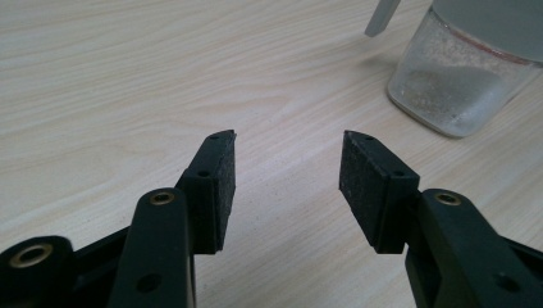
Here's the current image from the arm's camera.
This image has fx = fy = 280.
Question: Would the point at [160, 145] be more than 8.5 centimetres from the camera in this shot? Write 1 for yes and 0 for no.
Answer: 1

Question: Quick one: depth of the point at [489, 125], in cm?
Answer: The camera sees the point at [489, 125] at a depth of 20.8 centimetres.

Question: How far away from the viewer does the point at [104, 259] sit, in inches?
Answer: The point at [104, 259] appears at a camera distance of 2.6 inches.

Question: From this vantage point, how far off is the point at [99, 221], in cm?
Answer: From the viewpoint of this photo, the point at [99, 221] is 14.0 centimetres away.

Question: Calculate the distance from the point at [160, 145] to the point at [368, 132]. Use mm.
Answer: The segment joining the point at [160, 145] and the point at [368, 132] has a length of 137 millimetres.

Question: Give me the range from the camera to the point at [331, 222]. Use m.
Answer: Seen from the camera, the point at [331, 222] lies at a depth of 0.152 metres.

